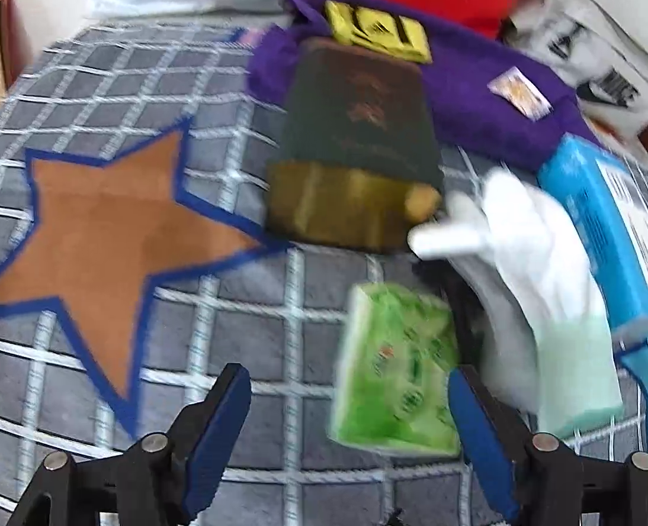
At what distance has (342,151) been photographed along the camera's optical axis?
14.9 centimetres

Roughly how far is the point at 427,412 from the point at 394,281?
3.12 inches

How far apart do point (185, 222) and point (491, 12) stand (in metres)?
0.42

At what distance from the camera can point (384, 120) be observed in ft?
0.54

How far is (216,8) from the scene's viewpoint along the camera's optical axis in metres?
0.30

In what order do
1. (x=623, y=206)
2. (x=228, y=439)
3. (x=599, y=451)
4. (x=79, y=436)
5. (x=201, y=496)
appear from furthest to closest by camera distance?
(x=623, y=206) > (x=599, y=451) > (x=79, y=436) > (x=228, y=439) > (x=201, y=496)

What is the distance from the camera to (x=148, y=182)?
0.19 m

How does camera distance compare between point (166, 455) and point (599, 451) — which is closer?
point (166, 455)

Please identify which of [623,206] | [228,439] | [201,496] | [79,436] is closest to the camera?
[201,496]

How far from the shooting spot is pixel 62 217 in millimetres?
170

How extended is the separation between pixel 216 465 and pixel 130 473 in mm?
24

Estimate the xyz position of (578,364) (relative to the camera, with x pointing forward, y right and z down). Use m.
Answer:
(0.141, 0.123, 0.049)

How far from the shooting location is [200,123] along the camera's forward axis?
0.22 m

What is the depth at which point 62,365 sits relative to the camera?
0.14m

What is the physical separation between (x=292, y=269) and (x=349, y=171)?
2.44 inches

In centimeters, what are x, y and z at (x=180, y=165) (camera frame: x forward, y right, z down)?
(20.3, -8.7, -5.9)

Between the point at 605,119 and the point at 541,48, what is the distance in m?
0.16

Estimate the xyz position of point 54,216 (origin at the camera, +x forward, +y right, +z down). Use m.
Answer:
(0.169, -0.158, -0.029)

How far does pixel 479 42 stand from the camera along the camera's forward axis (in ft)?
1.17

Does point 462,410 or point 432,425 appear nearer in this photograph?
point 462,410

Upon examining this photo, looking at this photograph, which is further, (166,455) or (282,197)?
(282,197)

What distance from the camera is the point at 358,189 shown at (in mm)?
156

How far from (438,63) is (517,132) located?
5.70 inches
